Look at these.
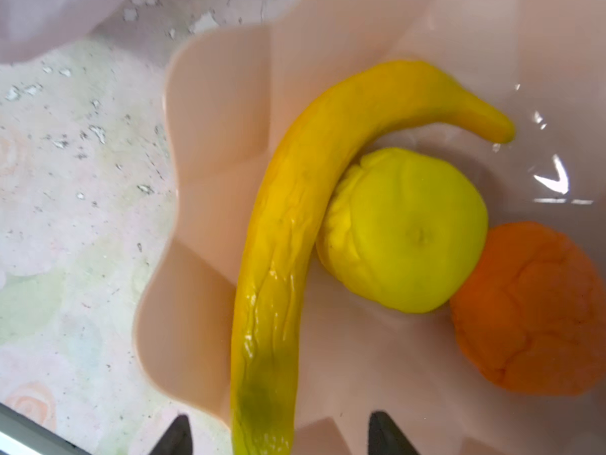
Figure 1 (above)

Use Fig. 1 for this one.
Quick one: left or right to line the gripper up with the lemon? Right.
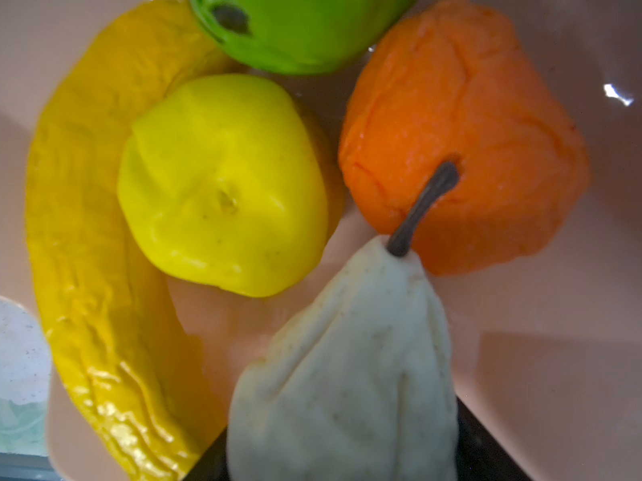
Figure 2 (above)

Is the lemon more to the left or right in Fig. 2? Left.
